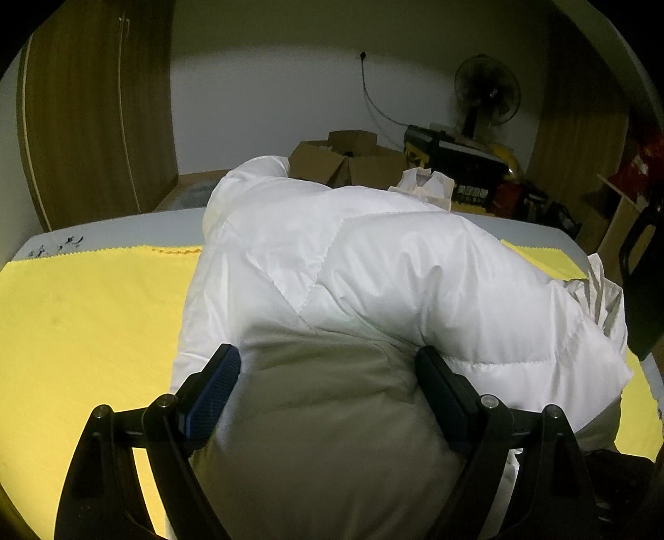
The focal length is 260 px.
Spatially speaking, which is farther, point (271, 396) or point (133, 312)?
point (133, 312)

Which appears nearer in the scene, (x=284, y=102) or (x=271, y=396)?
(x=271, y=396)

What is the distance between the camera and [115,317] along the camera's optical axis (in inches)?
7.52

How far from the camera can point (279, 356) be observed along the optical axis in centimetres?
12.2

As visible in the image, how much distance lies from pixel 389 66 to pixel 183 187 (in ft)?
4.679

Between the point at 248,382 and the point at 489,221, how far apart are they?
479 mm

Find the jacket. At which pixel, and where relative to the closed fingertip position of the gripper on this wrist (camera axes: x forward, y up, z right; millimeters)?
[374,266], offset (-7, 41, 23)

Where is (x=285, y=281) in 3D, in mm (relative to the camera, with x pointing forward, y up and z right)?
(137, -2, -23)

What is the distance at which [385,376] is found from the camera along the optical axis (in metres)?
0.111

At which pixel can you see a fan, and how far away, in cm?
[488,89], 87.3 cm

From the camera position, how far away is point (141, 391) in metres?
0.146

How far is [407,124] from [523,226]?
125.1 centimetres

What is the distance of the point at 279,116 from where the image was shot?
1269 millimetres

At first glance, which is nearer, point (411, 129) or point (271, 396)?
point (271, 396)

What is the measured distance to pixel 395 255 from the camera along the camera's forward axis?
0.398ft

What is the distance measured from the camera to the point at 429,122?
4.327 ft

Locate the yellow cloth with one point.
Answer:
(83,316)

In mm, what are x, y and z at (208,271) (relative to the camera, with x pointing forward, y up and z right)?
(148, 4, -74)

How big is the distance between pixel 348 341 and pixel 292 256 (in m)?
0.054

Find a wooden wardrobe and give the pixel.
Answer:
(96,121)

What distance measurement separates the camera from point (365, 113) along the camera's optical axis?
1.286m

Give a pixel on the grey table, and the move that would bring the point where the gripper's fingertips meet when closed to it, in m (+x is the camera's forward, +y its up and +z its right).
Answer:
(125, 227), offset (0.181, 0.118, -0.328)
